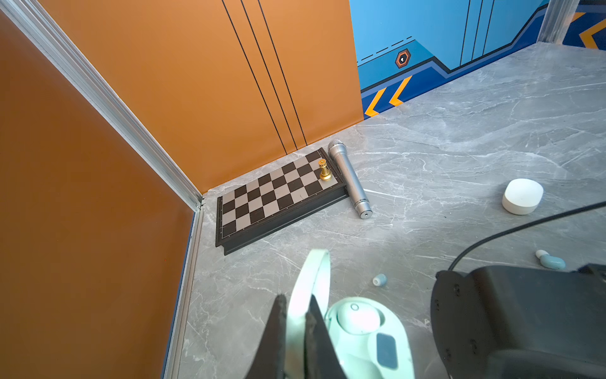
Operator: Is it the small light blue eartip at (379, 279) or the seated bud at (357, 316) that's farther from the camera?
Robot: the small light blue eartip
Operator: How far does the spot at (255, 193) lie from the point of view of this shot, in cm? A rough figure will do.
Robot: 54 cm
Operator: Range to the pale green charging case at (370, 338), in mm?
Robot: 102 mm
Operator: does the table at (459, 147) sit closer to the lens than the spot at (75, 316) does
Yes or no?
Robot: no
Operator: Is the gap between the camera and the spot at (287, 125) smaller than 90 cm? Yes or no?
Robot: yes
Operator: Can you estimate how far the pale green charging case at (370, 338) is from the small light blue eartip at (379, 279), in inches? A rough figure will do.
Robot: 10 in
